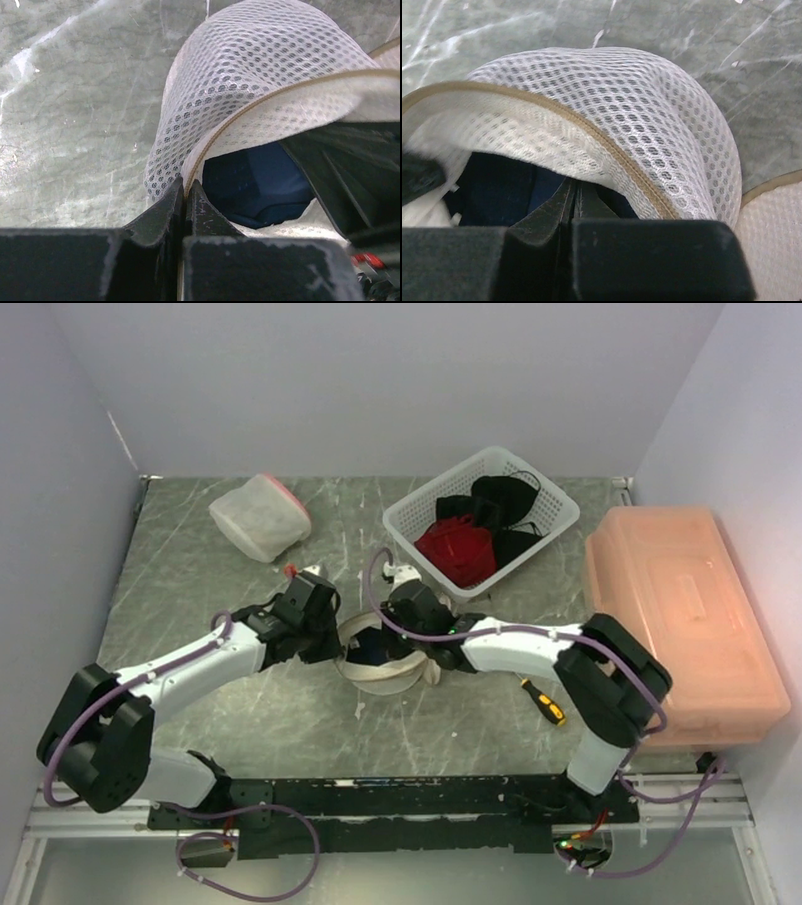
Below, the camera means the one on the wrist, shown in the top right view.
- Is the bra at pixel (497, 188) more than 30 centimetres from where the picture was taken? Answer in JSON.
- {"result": false}
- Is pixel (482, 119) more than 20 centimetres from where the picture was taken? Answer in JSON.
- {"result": false}
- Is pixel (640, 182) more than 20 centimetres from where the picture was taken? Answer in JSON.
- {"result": false}
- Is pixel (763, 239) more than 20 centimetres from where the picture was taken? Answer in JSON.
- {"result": false}
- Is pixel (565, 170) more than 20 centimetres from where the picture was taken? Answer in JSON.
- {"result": false}
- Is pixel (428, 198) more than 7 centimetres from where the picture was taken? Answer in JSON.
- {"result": true}
